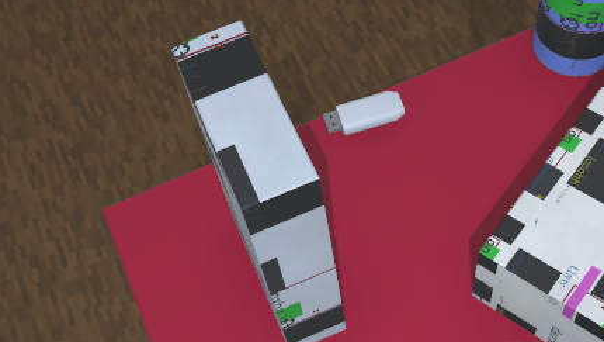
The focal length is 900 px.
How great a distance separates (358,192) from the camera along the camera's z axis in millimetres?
556

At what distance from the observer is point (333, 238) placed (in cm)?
54.1

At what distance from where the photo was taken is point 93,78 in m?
1.666

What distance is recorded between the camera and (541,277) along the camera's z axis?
451 mm

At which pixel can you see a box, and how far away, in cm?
[264,180], 36.8 cm

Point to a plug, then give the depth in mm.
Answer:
(365,113), 573 mm

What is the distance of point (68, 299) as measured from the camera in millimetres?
1437

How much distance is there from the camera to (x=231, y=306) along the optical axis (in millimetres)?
525
